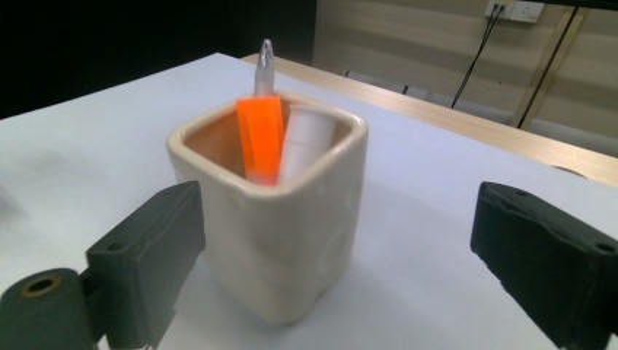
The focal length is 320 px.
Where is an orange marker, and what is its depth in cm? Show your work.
Pixel: (261, 137)
Endpoints: (236, 115), (281, 111)
Span in pixels = sqrt((281 - 236)^2 + (115 - 111)^2) = 45 px
Actual span: about 2.3 cm
Depth = focal length * actual span / span in pixels = 320 * 2.3 / 45 = 16.4 cm
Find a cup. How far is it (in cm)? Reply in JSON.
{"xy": [273, 212], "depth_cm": 12.4}
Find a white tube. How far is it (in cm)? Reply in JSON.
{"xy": [306, 142], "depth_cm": 17.3}
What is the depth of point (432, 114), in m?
0.444
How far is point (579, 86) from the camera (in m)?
1.141
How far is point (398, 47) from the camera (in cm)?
145.2
